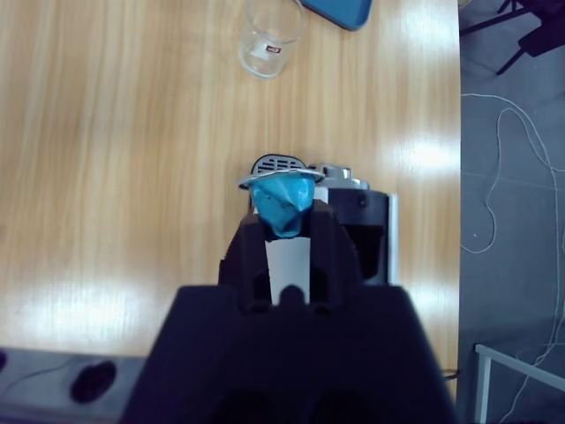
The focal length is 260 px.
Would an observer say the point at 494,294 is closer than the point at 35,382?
No

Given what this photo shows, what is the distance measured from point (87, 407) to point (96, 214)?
22.8 centimetres

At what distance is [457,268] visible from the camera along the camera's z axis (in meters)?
0.501

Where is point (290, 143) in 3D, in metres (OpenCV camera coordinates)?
(0.002, -0.121, 0.391)

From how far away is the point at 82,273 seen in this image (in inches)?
11.85

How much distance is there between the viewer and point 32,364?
281 millimetres

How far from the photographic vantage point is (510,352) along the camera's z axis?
5.451 ft

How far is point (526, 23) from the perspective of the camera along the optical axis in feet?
5.895

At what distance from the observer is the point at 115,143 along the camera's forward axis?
1.031 feet

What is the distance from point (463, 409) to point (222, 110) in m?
2.042

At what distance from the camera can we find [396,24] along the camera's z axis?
0.463 m

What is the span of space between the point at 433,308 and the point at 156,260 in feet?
1.532

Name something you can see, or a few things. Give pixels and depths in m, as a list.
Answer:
- blue capsule (281, 202): 0.114 m

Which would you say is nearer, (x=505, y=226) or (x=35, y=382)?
(x=35, y=382)

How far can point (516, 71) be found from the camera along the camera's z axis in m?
1.727

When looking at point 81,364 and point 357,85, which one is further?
point 357,85

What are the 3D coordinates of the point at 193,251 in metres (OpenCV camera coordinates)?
(-0.126, 0.035, 0.343)

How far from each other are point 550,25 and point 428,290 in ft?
4.984
